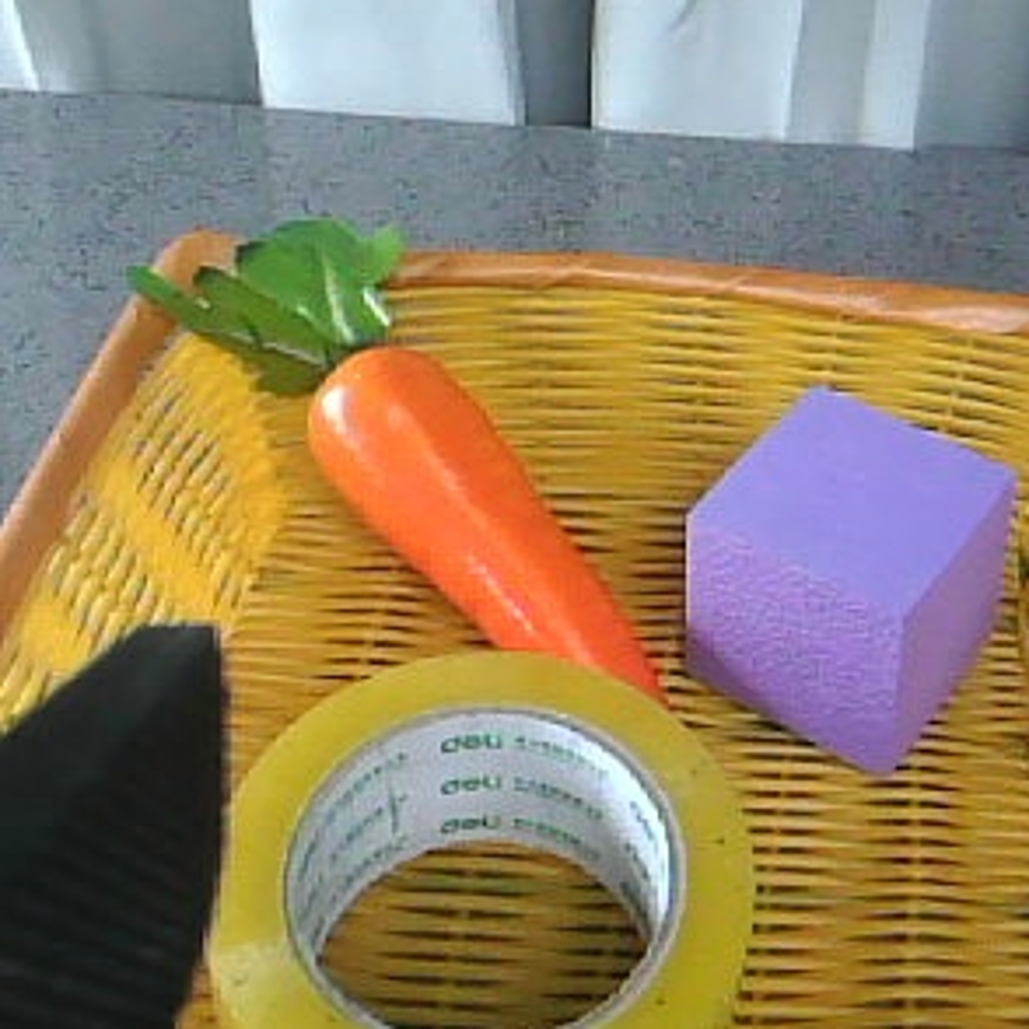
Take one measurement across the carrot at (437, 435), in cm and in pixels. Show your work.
True size: about 15.3 cm
Edges: (250, 245), (636, 637)
Size in pixels = sqrt((636 - 250)^2 + (637 - 245)^2) = 550 px
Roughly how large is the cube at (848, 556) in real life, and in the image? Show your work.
True size: about 8.2 cm
Edges: (764, 710), (920, 428)
Size in pixels = sqrt((920 - 764)^2 + (710 - 428)^2) = 322 px
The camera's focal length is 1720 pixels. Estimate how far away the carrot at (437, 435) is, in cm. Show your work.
Distance from the camera = focal length * true size / size in pixels = 1720 * 15.3 / 550 = 47.8 cm
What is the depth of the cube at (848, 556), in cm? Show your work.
Distance from the camera = focal length * true size / size in pixels = 1720 * 8.2 / 322 = 43.8 cm
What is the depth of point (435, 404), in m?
0.447
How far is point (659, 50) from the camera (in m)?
0.655
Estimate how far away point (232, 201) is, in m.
0.626
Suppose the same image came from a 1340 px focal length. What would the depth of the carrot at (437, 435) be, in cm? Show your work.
Distance from the camera = focal length * true size / size in pixels = 1340 * 15.3 / 550 = 37.3 cm
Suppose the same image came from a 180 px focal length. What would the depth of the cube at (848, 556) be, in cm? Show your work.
Distance from the camera = focal length * true size / size in pixels = 180 * 8.2 / 322 = 4.6 cm
